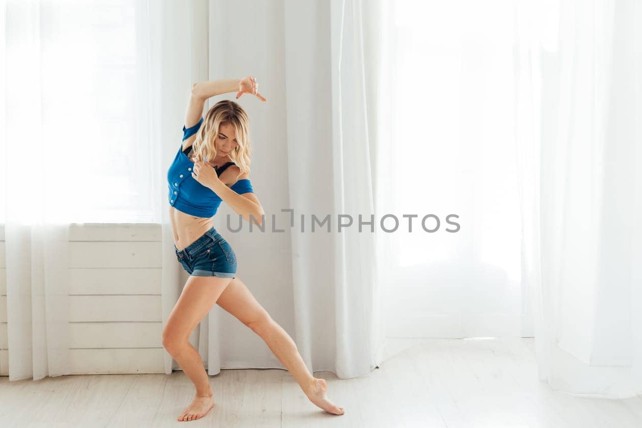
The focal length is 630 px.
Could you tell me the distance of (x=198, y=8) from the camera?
293 centimetres

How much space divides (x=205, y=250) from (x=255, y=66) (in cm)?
95

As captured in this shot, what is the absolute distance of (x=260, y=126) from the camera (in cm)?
299

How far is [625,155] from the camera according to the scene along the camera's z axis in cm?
276

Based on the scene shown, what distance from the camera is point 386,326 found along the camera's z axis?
3.28 m

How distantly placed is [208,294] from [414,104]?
1460 millimetres

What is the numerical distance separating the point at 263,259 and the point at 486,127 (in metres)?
1.33

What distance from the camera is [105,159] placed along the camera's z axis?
3007 mm

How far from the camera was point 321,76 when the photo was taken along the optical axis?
2.95 m

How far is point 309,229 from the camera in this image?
9.85 ft

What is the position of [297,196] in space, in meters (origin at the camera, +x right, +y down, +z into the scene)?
(-0.11, -0.08, 2.95)

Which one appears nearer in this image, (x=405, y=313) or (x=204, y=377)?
(x=204, y=377)

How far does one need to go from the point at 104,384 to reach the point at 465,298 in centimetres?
185

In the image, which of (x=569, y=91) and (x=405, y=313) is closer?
(x=569, y=91)

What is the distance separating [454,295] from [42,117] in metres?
2.20

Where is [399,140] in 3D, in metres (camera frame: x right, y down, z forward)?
(0.40, -0.38, 3.21)

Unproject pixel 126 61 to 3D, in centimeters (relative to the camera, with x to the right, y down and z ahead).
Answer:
(-90, -71, 298)

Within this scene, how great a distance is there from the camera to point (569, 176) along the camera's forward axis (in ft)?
9.23

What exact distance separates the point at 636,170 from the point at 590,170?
193mm

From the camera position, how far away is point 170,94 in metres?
2.91

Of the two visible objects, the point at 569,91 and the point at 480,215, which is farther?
the point at 480,215
